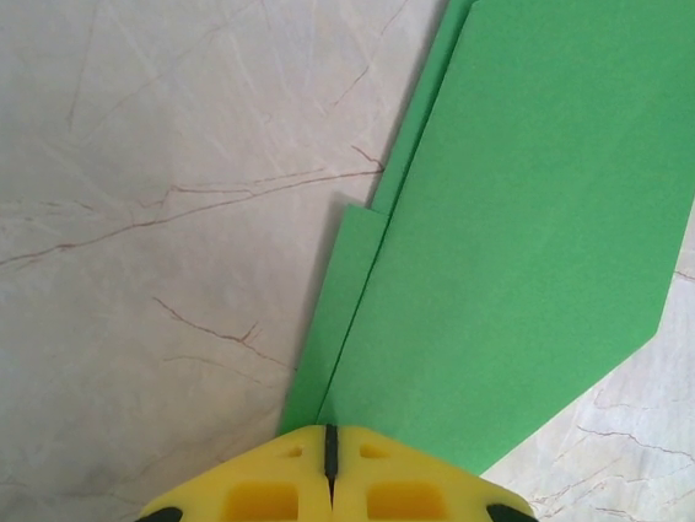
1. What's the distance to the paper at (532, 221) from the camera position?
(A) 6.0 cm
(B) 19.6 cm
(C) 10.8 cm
C
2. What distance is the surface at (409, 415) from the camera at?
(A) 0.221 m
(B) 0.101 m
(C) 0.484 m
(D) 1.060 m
B
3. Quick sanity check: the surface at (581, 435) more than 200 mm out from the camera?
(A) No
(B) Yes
A
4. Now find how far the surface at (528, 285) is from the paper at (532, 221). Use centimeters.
1.5 cm.
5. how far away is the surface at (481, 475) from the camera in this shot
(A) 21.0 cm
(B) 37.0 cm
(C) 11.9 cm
C
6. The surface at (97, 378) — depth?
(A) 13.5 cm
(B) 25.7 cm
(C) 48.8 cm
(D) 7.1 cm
D
